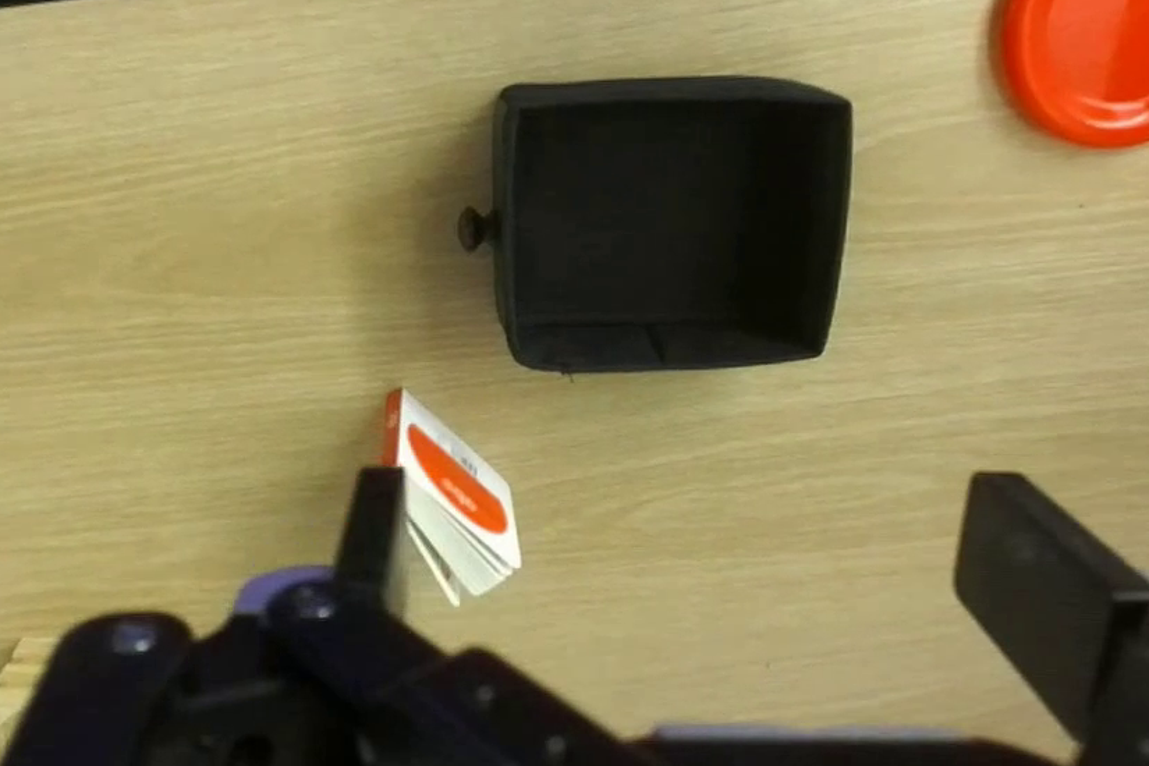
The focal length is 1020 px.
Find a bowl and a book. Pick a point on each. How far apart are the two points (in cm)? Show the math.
Bowl: pixel (674, 351), depth ≈ 53.6 cm
Book: pixel (461, 490), depth ≈ 53.8 cm
Gap in the image plane ≈ 13.4 cm
Depth gap = 53.8 - 53.6 = 0.2 cm
Total distance = √(gap in the image plane² + depth gap²) = √(13.4² + 0.2²) = 13.4 cm
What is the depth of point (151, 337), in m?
0.57
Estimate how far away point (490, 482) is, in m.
0.58
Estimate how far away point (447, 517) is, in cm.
51.6
